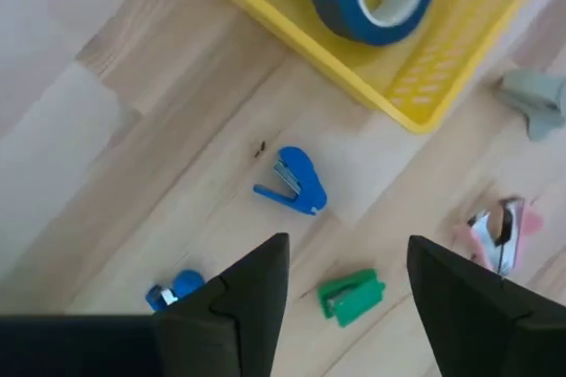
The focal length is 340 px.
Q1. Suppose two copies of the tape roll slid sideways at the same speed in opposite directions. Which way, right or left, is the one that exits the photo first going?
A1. right

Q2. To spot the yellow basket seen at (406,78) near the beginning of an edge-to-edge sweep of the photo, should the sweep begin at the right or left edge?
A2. right

